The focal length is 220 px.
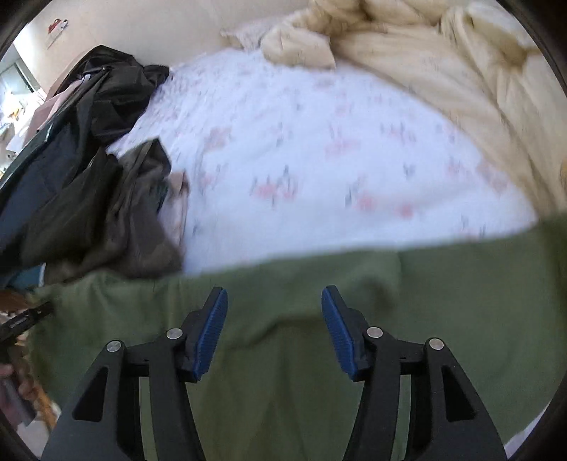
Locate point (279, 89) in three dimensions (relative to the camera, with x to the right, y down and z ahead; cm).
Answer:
(0.7, -29.9, 36.8)

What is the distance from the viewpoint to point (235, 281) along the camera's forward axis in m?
0.166

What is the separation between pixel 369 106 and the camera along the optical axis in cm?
28.3

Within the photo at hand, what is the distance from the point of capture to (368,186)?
21.9 centimetres

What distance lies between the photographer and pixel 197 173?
0.295 metres

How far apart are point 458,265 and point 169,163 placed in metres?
0.378

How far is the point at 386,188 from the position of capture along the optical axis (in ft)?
0.700

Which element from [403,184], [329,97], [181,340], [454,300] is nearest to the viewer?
[181,340]

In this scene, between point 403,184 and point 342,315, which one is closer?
point 342,315

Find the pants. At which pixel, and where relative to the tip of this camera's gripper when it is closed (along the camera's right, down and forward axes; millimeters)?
(354,301), offset (56, 11, 15)

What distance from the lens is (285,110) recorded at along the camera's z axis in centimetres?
32.0

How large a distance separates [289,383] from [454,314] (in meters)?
0.150

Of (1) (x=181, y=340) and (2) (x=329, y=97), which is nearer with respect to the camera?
(1) (x=181, y=340)

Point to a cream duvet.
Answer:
(443, 64)

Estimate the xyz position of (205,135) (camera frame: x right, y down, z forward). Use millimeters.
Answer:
(-127, -179, 343)

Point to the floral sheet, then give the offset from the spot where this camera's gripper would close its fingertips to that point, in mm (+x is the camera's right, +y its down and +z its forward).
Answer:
(319, 160), offset (52, -130, 121)

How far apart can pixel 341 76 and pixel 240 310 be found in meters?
0.473

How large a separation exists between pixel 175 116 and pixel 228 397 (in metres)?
0.568

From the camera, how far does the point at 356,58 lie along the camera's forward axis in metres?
0.362

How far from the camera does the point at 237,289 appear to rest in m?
0.165
